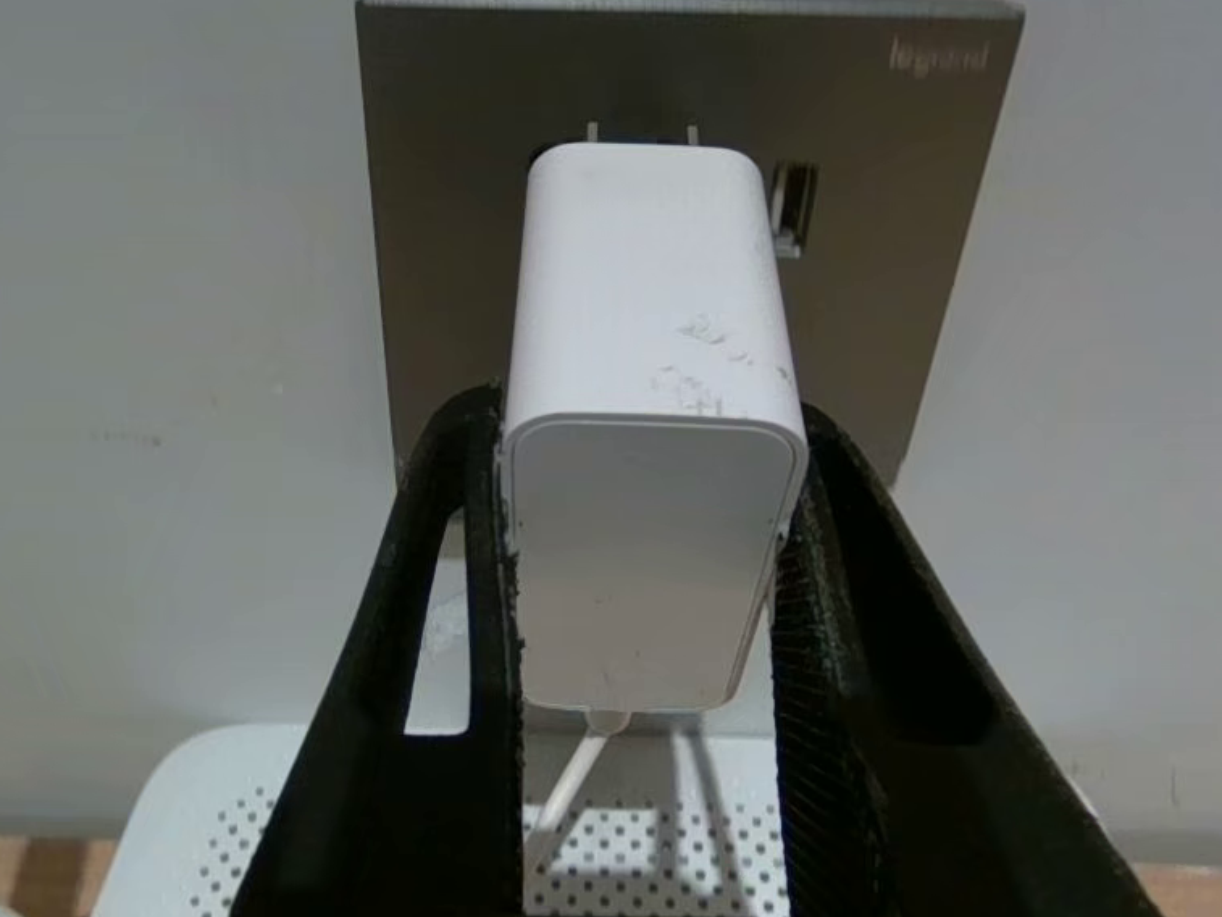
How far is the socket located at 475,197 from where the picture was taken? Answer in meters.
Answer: 0.146 meters
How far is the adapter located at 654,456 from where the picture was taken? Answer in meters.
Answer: 0.104 meters
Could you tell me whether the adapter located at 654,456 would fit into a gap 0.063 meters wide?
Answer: yes
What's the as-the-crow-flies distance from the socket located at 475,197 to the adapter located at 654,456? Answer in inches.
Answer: 2.4 inches
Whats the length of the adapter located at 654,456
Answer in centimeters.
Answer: 7.0 centimeters
